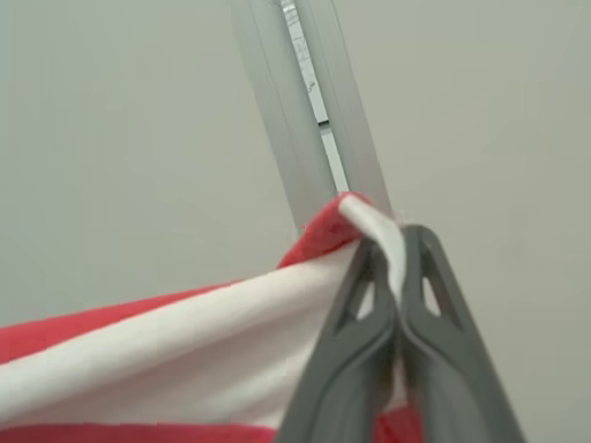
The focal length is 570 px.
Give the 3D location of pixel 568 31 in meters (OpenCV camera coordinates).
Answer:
(0.176, -0.123, 0.345)

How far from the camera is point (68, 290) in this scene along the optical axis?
49.7 centimetres

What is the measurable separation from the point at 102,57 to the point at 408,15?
0.225m

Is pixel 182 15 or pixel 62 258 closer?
pixel 182 15

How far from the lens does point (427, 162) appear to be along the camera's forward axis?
398 millimetres

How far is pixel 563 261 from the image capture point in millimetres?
382

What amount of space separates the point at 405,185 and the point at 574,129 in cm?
12.2

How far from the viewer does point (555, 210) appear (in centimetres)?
37.5

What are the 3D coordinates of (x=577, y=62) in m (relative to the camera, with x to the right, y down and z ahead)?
(0.184, -0.103, 0.347)

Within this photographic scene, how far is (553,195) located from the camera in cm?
37.3

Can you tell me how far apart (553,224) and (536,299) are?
5.8 cm

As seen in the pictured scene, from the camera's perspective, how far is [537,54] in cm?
35.4

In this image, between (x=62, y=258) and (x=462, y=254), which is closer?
(x=462, y=254)

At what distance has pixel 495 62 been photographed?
1.194 feet

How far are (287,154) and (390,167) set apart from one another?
7.5 centimetres

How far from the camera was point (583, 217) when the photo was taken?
37.0 centimetres

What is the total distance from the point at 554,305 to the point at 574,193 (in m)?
0.083

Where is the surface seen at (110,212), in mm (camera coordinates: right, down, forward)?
(-140, -7, 465)

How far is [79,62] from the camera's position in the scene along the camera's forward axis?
0.444m

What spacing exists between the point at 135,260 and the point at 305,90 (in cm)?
19.0

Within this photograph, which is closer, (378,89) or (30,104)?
(378,89)
